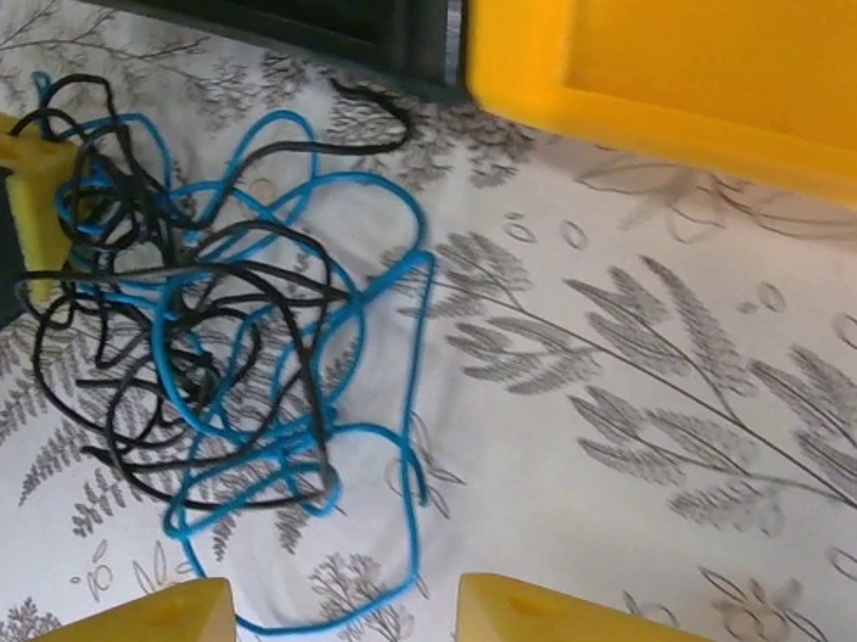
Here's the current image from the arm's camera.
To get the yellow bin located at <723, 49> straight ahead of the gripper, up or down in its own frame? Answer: up
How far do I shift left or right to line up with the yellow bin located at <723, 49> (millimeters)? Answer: right by 47mm
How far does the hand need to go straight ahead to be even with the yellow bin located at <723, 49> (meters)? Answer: approximately 0.022m
